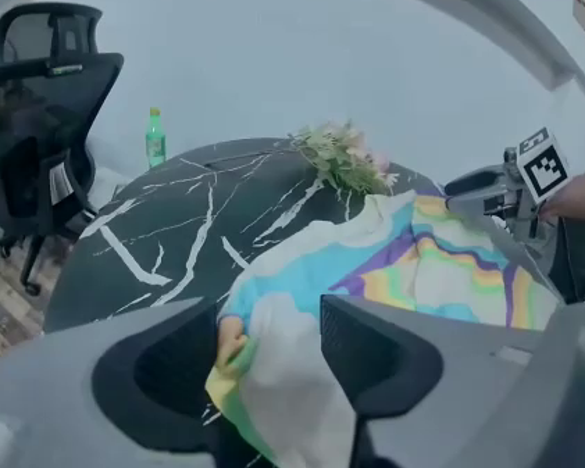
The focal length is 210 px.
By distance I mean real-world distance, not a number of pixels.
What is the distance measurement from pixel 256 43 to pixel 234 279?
839mm

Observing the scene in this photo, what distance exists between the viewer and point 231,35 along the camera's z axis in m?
0.546

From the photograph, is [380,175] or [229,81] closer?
[380,175]

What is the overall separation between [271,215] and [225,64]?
76.0 centimetres

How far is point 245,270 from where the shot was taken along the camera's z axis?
0.176 metres

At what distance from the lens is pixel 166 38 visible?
52.6 cm

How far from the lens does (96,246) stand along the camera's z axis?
0.148 m

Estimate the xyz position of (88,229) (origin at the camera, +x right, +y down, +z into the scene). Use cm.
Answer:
(-20.2, 0.5, 15.5)

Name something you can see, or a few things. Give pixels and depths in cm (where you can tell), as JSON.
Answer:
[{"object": "black office chair", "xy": [40, 125]}, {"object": "green bottle", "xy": [153, 139], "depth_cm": 49.9}]

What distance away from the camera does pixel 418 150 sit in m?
0.820

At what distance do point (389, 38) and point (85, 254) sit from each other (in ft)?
3.281

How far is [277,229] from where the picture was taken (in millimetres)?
237

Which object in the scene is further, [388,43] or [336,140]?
[388,43]

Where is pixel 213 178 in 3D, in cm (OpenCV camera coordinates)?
(-11.4, -7.9, 28.0)

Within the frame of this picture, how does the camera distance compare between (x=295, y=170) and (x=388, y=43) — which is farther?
(x=388, y=43)

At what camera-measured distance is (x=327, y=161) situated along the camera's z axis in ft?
1.032

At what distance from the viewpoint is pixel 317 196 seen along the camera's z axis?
1.041 feet

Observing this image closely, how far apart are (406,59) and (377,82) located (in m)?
0.153
